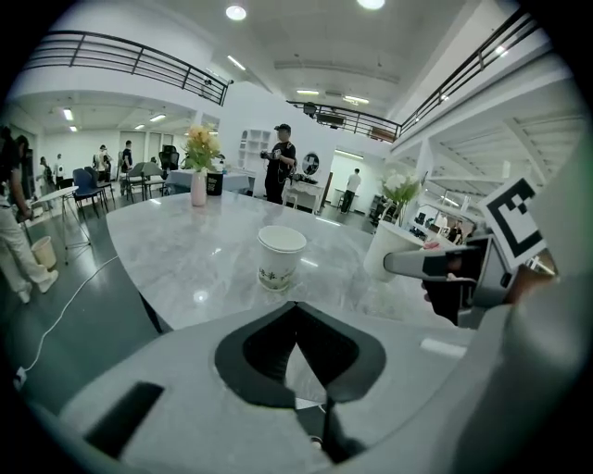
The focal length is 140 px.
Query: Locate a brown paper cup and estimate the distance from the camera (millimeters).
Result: not in frame
